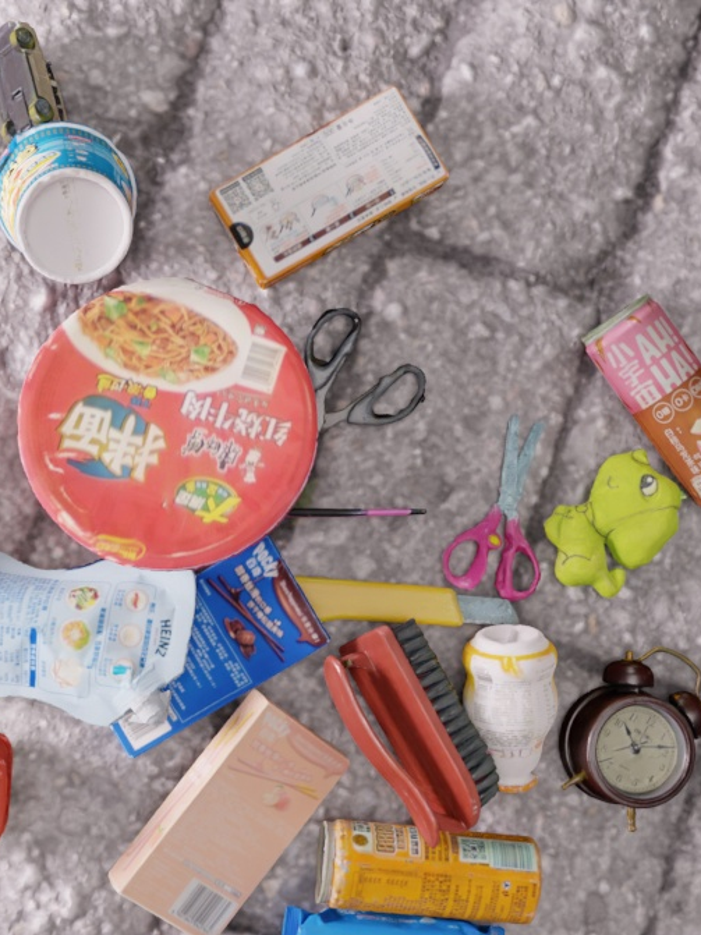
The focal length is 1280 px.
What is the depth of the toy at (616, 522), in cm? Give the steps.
Edge pixels: (557, 579), (663, 474)
True size across the view ≈ 10.4 cm
Size in the image = sqrt((663 - 557)^2 + (579 - 474)^2) = 149 px
Depth = focal length * true size / size in the image = 1280 * 10.4 / 149 = 89.3 cm
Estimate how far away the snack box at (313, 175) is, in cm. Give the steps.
Edge pixels: (234, 242), (425, 131)
True size across the view ≈ 15.3 cm
Size in the image = sqrt((425 - 234)^2 + (242 - 131)^2) = 221 px
Depth = focal length * true size / size in the image = 1280 * 15.3 / 221 = 88.6 cm
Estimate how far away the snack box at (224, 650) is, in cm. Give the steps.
Edge pixels: (112, 725), (313, 606)
True size across the view ≈ 15.6 cm
Size in the image = sqrt((313 - 112)^2 + (725 - 606)^2) = 234 px
Depth = focal length * true size / size in the image = 1280 * 15.6 / 234 = 85.3 cm
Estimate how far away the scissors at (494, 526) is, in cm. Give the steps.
Edge pixels: (515, 415), (509, 601)
True size across the view ≈ 13.0 cm
Size in the image = sqrt((515 - 509)^2 + (601 - 415)^2) = 186 px
Depth = focal length * true size / size in the image = 1280 * 13.0 / 186 = 89.5 cm
